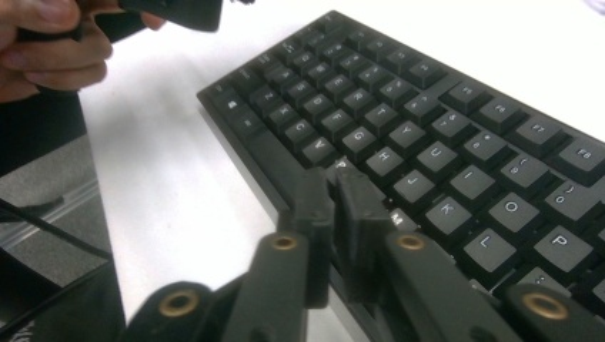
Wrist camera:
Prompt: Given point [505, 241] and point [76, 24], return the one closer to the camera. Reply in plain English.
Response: Of point [505, 241] and point [76, 24], the lower depth value goes to point [505, 241].

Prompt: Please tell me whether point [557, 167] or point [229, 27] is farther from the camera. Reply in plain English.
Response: Of point [557, 167] and point [229, 27], the one farther from the camera is point [229, 27].

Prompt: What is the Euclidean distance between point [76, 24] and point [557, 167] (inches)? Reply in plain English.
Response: Between point [76, 24] and point [557, 167], the distance is 10.0 in.

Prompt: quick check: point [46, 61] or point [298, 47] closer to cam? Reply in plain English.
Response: When point [46, 61] and point [298, 47] are compared by distance to the camera, the closer is point [46, 61].

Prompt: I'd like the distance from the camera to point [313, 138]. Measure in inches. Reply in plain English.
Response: The distance between the lens and point [313, 138] is 6.7 in.

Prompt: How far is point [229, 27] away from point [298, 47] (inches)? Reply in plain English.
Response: The segment joining point [229, 27] and point [298, 47] has a length of 4.6 in.

